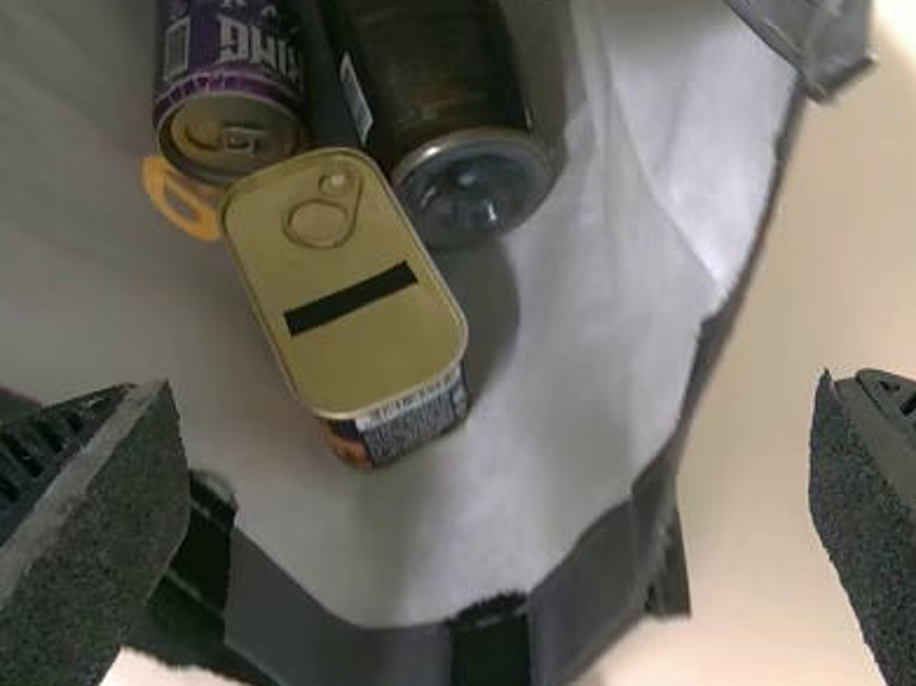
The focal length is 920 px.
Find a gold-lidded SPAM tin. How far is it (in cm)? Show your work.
Pixel: (361, 319)
Edges: (284, 165), (423, 444)
Size in the image = √((423 - 284)² + (444 - 165)²) = 312 px
Actual size ≈ 10.5 cm
Depth = focal length · actual size / size in the image = 920 · 10.5 / 312 = 31.0 cm
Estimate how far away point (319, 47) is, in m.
0.351
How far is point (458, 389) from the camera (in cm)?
29.6
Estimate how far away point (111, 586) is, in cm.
9.4
